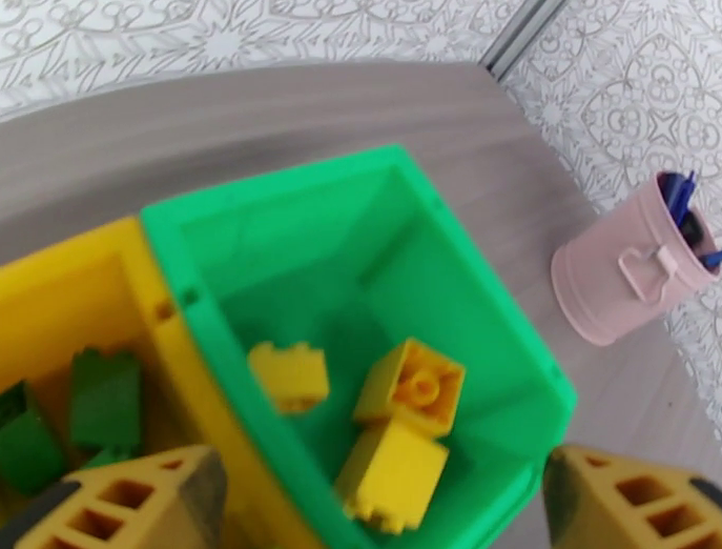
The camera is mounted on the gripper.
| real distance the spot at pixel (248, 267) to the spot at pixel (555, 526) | 16.0cm |
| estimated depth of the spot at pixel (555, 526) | 8.1cm |
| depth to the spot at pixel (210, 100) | 26.6cm |
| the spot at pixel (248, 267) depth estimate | 19.4cm |
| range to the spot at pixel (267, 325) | 21.0cm |
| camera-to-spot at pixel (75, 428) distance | 13.5cm |
